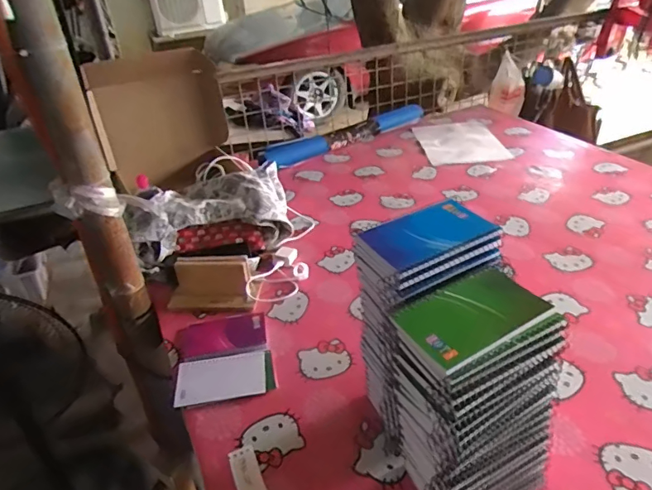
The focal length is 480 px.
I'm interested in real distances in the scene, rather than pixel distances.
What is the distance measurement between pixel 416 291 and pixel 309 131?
4.640 ft

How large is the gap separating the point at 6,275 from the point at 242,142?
121.2 centimetres

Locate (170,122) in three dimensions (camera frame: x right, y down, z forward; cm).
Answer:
(-37.4, -29.2, 114.7)

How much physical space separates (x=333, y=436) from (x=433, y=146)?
37.48 inches

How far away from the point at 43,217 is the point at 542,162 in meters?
1.41

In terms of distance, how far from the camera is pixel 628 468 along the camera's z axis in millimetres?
563

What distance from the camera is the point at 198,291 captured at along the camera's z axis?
0.85m

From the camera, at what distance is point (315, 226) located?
1065 millimetres

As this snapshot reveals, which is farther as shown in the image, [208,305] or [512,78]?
[512,78]

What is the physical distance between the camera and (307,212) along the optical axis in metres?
1.12

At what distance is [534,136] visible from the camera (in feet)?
4.50

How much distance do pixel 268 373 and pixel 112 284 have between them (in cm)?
30.1

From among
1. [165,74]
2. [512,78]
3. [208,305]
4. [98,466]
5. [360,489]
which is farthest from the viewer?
[512,78]

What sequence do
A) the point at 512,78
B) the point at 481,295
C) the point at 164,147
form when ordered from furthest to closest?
1. the point at 512,78
2. the point at 164,147
3. the point at 481,295

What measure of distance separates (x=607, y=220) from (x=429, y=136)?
57.6cm

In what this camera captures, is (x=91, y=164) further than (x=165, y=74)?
No

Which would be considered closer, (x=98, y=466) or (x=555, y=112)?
(x=98, y=466)

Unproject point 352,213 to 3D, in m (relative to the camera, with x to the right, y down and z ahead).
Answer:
(0.063, -0.074, 1.113)

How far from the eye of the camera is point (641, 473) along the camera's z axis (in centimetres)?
55.8

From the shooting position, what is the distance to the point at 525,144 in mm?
1327

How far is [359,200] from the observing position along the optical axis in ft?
3.79

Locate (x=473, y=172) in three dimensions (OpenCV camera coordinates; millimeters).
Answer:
(381, -187, 1234)

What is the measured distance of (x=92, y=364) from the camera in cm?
146.6
